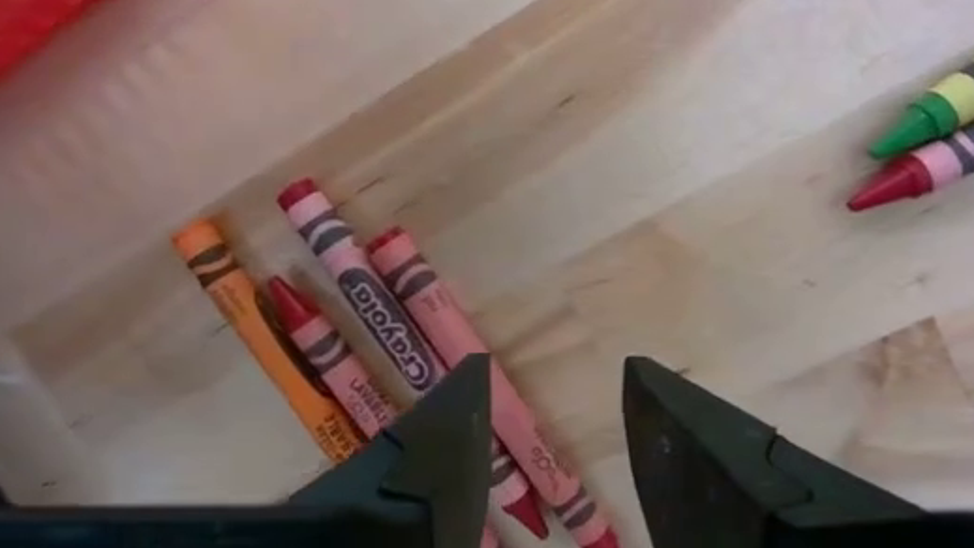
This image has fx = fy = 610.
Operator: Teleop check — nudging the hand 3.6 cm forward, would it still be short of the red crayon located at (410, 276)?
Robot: no
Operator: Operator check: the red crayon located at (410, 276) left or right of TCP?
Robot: left
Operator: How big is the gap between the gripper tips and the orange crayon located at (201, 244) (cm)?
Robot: 8.1
